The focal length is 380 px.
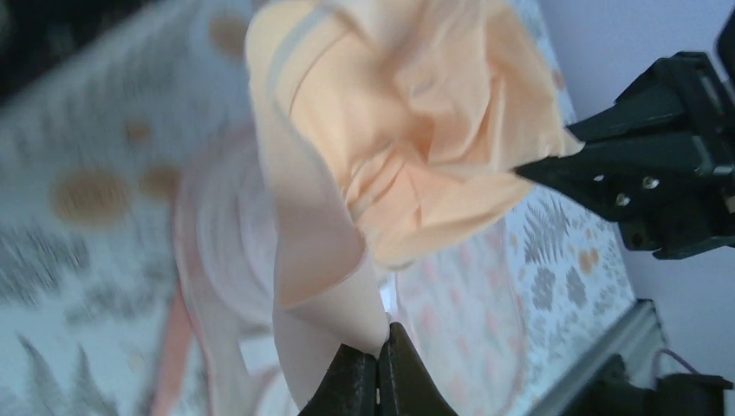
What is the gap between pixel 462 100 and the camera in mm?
171

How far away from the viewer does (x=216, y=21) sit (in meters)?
0.311

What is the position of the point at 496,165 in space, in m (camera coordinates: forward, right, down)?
(0.185, 0.063, -0.020)

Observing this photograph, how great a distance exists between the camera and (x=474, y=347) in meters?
0.404

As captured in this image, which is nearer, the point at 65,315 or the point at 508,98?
the point at 508,98

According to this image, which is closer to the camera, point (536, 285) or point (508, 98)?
point (508, 98)

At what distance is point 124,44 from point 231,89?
0.077 m

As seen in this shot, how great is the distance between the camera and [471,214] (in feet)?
0.720

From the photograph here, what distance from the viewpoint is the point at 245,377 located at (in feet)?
0.857

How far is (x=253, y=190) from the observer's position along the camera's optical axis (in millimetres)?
297

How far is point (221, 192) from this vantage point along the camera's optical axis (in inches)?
11.07

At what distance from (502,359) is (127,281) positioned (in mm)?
382

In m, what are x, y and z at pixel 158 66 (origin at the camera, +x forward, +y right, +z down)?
(0.274, -0.155, -0.104)

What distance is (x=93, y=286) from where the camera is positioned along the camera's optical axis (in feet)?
0.732

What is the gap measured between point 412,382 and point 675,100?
0.686 ft

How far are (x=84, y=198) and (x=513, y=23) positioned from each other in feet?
0.856

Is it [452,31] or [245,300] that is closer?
[452,31]

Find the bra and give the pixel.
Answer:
[390, 130]
